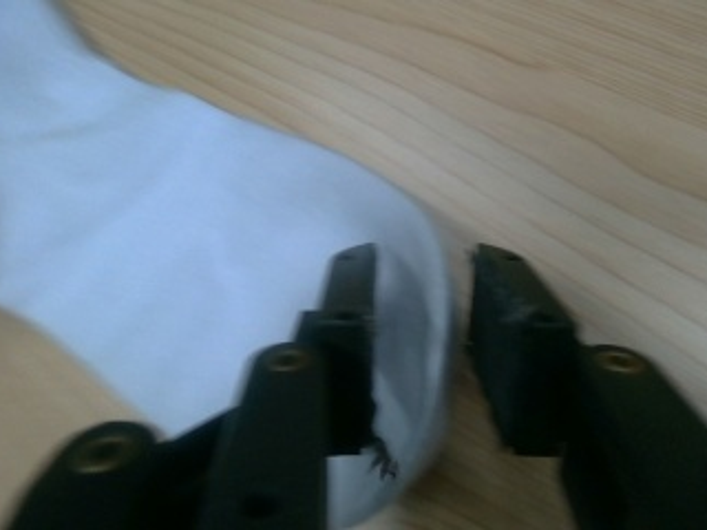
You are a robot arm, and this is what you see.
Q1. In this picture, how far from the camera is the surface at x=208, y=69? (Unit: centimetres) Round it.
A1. About 16 cm.

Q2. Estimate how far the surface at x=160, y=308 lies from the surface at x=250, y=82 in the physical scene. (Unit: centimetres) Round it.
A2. About 8 cm.

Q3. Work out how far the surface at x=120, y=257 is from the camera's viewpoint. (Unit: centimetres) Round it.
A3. About 15 cm.

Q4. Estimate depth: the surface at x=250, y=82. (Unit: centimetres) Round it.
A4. About 16 cm.

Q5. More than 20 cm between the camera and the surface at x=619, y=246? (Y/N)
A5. N.

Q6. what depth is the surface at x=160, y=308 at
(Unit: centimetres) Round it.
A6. About 13 cm.

